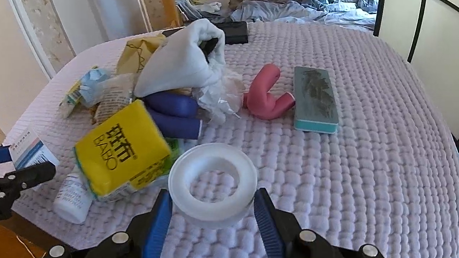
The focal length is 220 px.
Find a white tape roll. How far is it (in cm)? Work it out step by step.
Pixel: (210, 156)
Endpoints: (194, 224), (229, 145)
Apparent span = √((229 - 194)² + (224 - 145)²) = 86 px
Actual span ≈ 5.2 cm
Depth = focal length × actual span / apparent span = 220 × 5.2 / 86 = 13.3 cm
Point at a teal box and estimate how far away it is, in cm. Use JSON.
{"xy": [314, 108], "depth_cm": 20.6}
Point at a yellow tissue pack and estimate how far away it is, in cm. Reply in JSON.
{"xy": [124, 153], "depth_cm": 17.2}
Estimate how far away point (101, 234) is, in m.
0.167
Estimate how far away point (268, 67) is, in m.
0.214
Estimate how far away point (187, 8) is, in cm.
162.5
